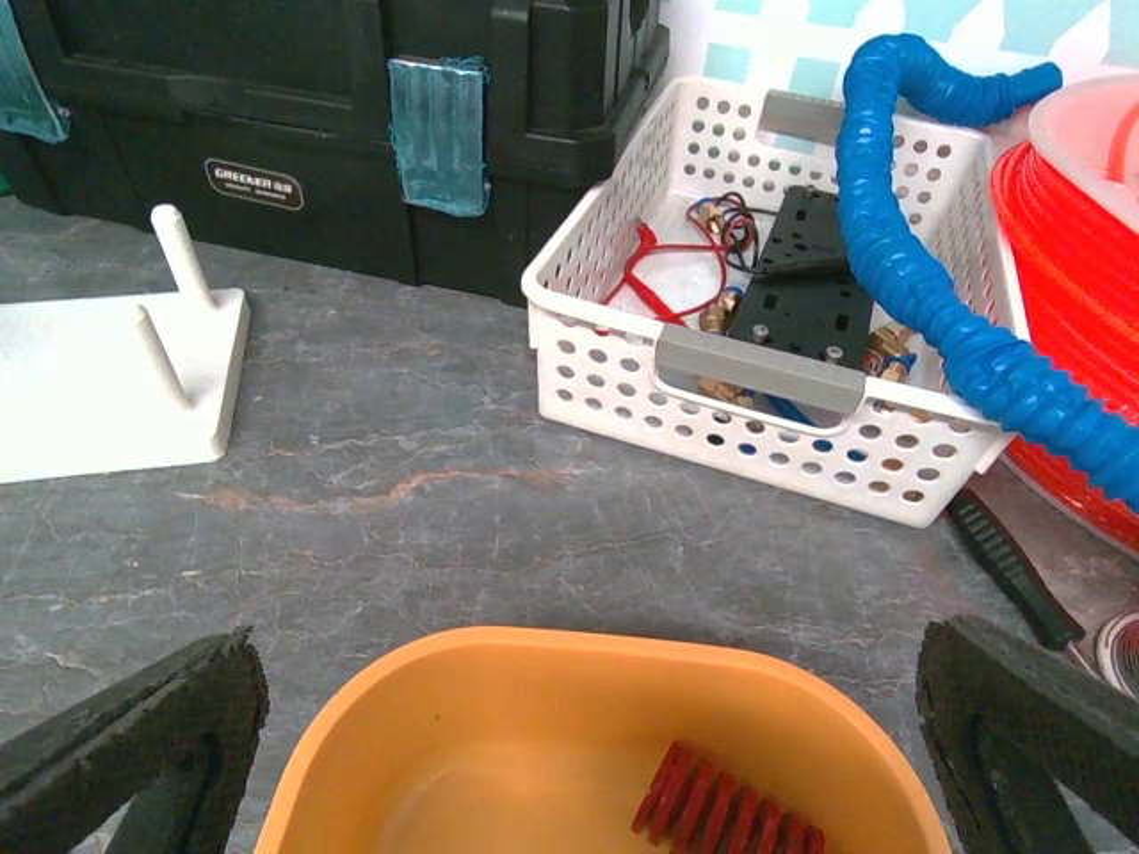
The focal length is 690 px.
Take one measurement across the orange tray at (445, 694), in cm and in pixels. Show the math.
True size ≈ 15.2 cm
Edges: (299, 740), (892, 740)
Size in the image = 892 - 299 = 593 px
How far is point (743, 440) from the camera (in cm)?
30.4
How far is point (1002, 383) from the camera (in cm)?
22.8
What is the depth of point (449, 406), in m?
0.348
